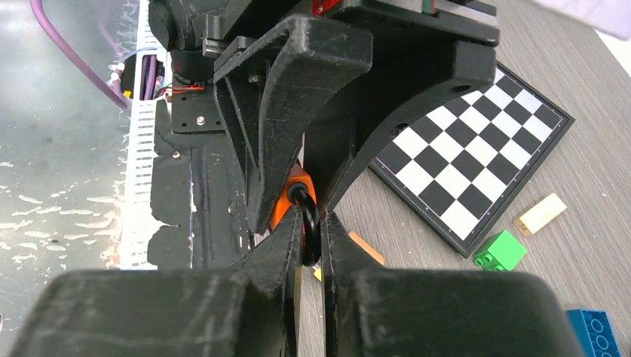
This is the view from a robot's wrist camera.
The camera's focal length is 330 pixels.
Which is nearer in depth, the spot at pixel 574,81 or the spot at pixel 328,241? spot at pixel 328,241
distance from camera to the spot at pixel 255,252 (centimetres)? Digits only. 9
If I'm looking through this camera, how far away is the spot at pixel 451,81 (centimetres)? Digits only. 10
In this picture, how far from the camera is the spot at pixel 124,191 (centimetres)? Digits only. 35
please estimate depth for the spot at pixel 99,179
Measure in centimetres. Digits only. 35
Between the spot at pixel 384,201 and the spot at pixel 255,252, what's the distance (centimetres)? Digits only. 32
